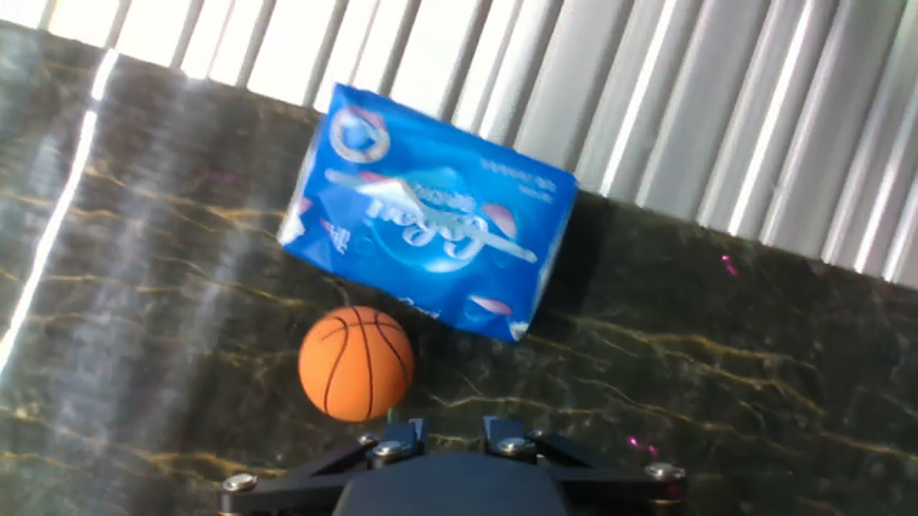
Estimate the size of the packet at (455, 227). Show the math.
True size: about 13.9 cm
Edge pixels: (304, 165), (550, 266)
Size in the image = sqrt((550 - 304)^2 + (266 - 165)^2) = 266 px
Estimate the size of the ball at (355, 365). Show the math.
True size: about 5.8 cm
Edge pixels: (355, 307), (355, 420)
Size in the image = 420 - 307 = 113 px
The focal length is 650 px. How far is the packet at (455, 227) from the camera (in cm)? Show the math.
Distance from the camera = focal length * true size / size in the image = 650 * 13.9 / 266 = 34.0 cm
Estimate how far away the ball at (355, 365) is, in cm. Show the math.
Distance from the camera = focal length * true size / size in the image = 650 * 5.8 / 113 = 33.4 cm
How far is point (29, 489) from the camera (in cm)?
37.7
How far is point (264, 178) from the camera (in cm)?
38.0
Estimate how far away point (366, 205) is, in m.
0.33
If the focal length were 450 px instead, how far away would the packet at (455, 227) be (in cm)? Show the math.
Distance from the camera = focal length * true size / size in the image = 450 * 13.9 / 266 = 23.5 cm
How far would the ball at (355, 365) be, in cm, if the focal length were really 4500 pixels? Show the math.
Distance from the camera = focal length * true size / size in the image = 4500 * 5.8 / 113 = 231.0 cm
